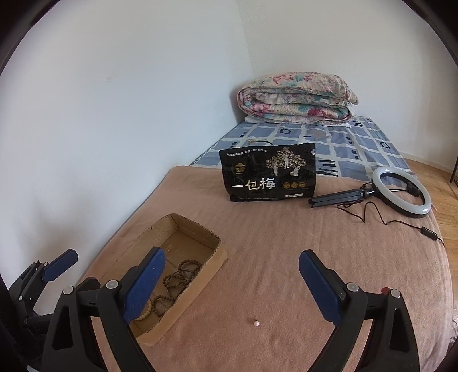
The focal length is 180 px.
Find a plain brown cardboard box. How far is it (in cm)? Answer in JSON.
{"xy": [182, 238], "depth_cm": 40.5}
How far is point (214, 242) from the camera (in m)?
0.345
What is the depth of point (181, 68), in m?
0.592
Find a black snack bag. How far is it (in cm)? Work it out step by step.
Pixel: (256, 173)
Edges: (222, 175), (315, 170)
Span in the image = sqrt((315 - 222)^2 + (175 - 170)^2) = 93 px
Actual span: about 23.2 cm
Distance from the camera = focal length * actual span / span in the image = 180 * 23.2 / 93 = 44.9 cm
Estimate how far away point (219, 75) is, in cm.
84.0
